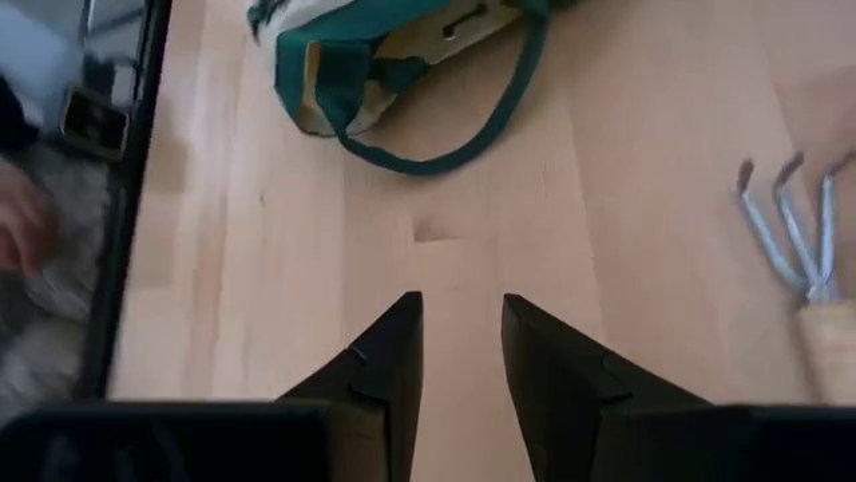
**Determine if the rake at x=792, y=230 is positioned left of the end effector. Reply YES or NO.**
NO.

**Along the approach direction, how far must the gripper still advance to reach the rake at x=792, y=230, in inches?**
3.1

